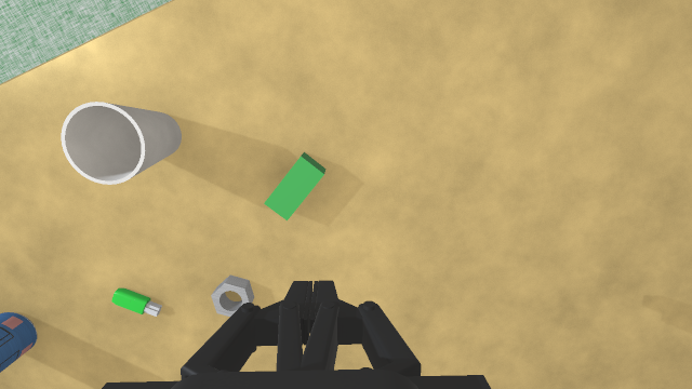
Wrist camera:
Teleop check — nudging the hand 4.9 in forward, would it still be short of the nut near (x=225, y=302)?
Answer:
Yep.
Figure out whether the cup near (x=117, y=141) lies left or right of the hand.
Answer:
Left, no doubt.
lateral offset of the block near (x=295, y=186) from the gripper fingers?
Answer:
Something like 2.9 cm to the left.
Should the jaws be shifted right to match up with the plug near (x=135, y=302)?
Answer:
Nope.
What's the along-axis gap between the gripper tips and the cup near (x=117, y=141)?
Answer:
21.0 cm in the pointing direction.
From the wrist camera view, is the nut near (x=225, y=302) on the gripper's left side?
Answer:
Yep.
